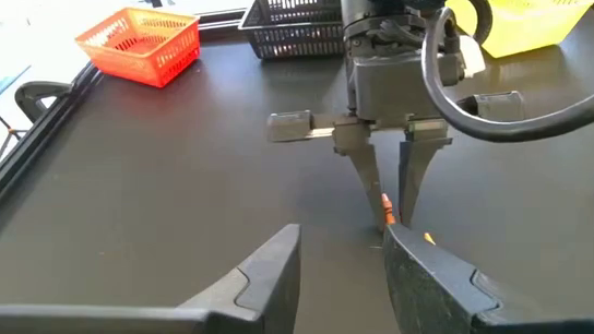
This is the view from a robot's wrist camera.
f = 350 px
The surface at <147, 283> has a depth from the camera of 27.9 centimeters.
Between the surface at <32, 42> and the surface at <40, 141>, the one that comes first in depth is the surface at <40, 141>.
Judging by eye, the surface at <266, 72> is 48.1 centimeters from the camera.
From the lens, the surface at <4, 277> is about 30.1 centimeters away.
A string stretched from the surface at <147, 283> to the surface at <541, 229> would measure 31.0 centimeters.
From the lens, the surface at <200, 206> is about 33.0 centimeters away.
Judging by eye, the surface at <541, 229> is 26.6 centimeters from the camera.
